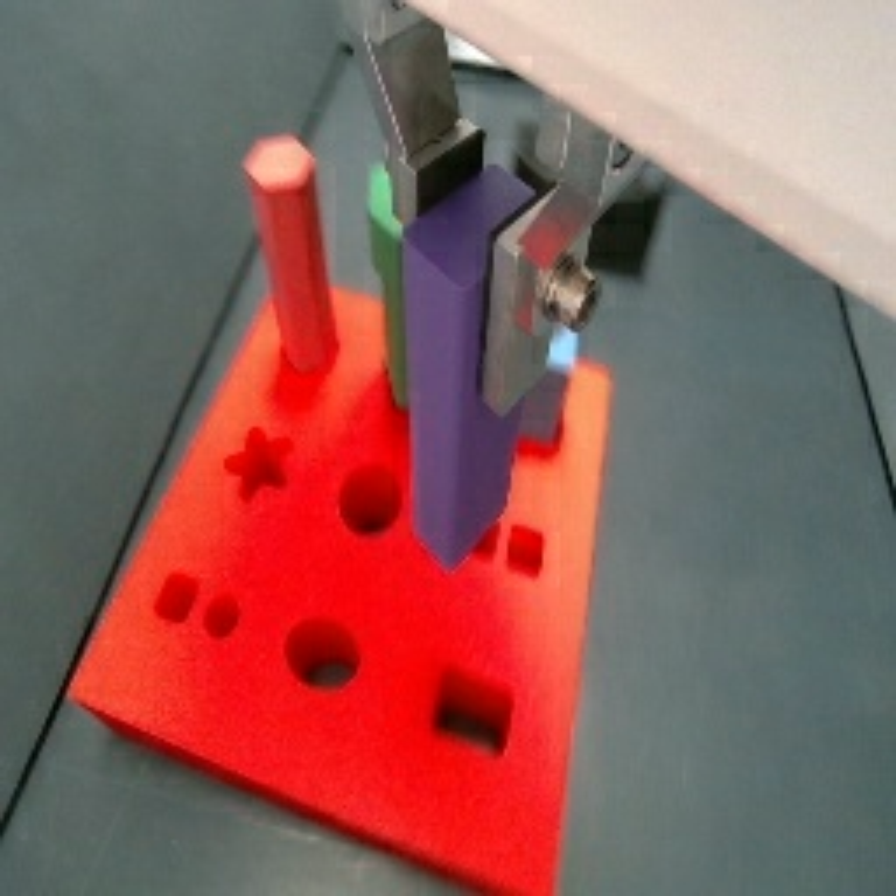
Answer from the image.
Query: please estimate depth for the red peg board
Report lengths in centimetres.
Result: 27
